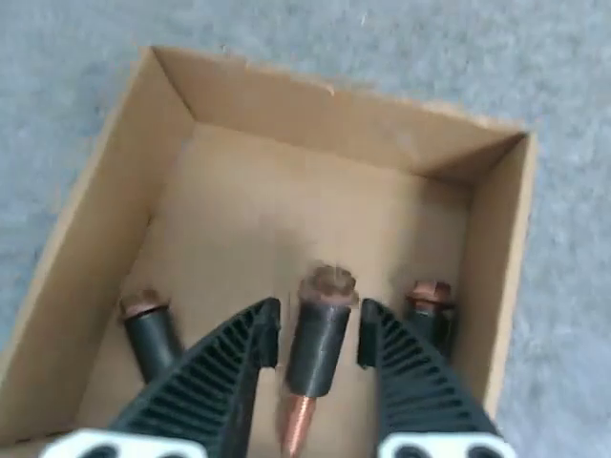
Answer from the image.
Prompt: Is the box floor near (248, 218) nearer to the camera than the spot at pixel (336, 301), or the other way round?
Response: It looks like the spot at pixel (336, 301) is nearer.

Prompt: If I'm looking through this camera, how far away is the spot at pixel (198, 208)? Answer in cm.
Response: Approximately 20 cm.

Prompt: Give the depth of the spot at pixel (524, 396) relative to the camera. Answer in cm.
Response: Roughly 17 cm.

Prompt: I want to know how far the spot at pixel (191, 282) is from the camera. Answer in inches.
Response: Depth: 7 in.

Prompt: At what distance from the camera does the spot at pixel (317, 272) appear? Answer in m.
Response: It's 0.18 m away.

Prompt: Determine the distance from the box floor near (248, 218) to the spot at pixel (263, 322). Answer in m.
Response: It's about 0.09 m.

